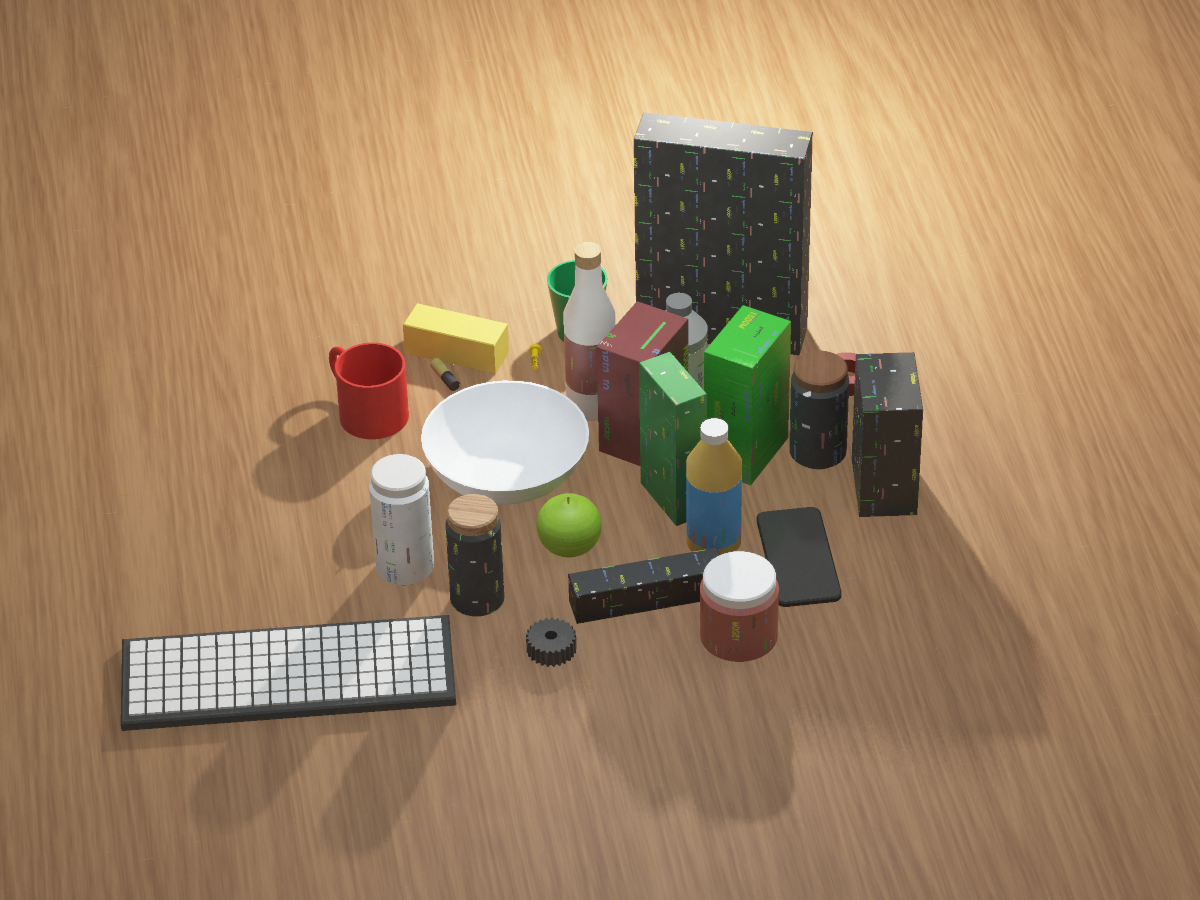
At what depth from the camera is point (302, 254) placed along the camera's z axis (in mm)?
4334

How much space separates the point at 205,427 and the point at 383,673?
486 mm

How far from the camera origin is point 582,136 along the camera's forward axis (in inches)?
177.49

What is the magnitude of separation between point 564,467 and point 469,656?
0.306 metres

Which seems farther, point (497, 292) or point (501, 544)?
point (497, 292)

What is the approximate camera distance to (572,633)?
3.790 metres

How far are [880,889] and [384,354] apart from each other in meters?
0.948

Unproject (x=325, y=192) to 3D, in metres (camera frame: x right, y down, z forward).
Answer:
(-0.349, -0.327, 4.429)

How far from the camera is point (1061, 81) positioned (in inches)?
180.33

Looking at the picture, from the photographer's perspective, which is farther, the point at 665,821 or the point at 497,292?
the point at 497,292

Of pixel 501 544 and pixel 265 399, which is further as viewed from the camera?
pixel 265 399

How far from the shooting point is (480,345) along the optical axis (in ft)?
13.555

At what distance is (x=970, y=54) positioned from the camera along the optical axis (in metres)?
4.630

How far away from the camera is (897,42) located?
4654 mm

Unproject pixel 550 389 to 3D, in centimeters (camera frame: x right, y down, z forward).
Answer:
(-5.7, -7.0, 403.8)

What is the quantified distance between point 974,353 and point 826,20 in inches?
28.24

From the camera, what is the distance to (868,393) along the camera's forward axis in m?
3.870
